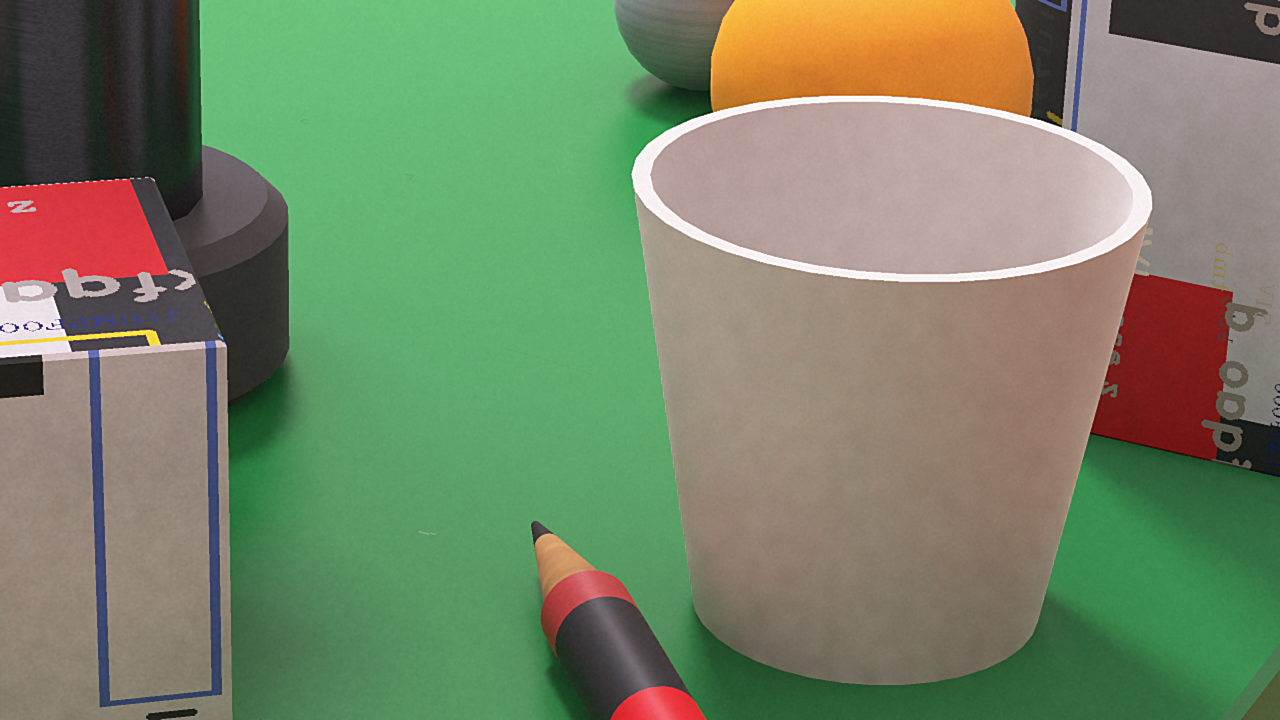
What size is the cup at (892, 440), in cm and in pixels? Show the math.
Physical size ~ 10.5 cm
Endpoints: (892, 97), (892, 684)
Size in the image = 684 - 97 = 587 px
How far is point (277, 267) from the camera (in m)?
0.699
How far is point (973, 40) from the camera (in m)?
0.758
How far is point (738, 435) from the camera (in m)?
0.590
